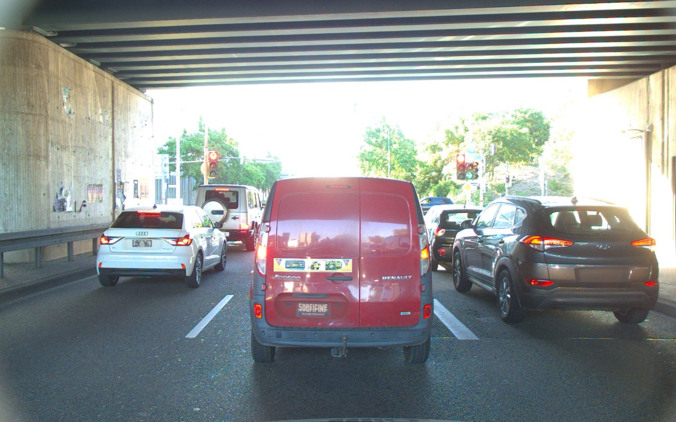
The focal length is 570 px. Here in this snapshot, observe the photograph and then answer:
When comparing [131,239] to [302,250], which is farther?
[131,239]

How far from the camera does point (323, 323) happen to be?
505cm

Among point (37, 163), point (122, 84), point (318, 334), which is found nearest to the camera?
point (318, 334)

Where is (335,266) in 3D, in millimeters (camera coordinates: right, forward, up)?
(-71, 5027, -493)

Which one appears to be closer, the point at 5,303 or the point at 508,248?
the point at 508,248

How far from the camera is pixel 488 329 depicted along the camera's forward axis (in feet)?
23.6

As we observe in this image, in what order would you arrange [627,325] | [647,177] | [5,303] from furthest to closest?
[647,177]
[5,303]
[627,325]

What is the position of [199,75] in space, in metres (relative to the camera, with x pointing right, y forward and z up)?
(-4.43, 17.49, 3.89)

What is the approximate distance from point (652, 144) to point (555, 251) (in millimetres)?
10409

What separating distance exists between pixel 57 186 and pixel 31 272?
2.83 metres

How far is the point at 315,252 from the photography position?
504 cm

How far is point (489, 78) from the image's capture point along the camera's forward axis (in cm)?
1826

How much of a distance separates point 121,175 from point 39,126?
472 cm

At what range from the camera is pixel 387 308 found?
200 inches

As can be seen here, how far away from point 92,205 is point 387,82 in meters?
9.75

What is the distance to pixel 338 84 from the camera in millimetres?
19093

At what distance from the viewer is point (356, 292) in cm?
504

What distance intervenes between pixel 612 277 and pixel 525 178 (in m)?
66.2

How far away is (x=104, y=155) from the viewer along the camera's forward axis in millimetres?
15656

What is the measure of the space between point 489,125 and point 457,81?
173 ft

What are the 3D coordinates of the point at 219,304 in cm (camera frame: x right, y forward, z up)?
(-190, 867, -141)

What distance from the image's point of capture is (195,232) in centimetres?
1016

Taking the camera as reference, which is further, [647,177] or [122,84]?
[122,84]
